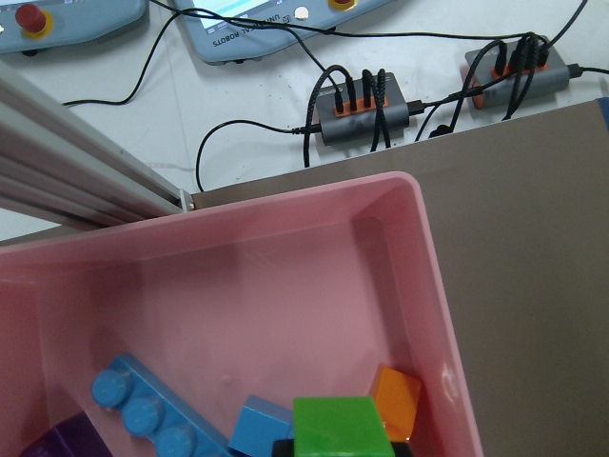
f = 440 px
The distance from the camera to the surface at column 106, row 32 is 517 mm.
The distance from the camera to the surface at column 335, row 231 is 371 mm.
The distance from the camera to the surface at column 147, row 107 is 525 mm.
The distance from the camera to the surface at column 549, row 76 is 463 mm.
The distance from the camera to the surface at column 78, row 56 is 539 mm.
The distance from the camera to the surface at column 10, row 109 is 165 mm.
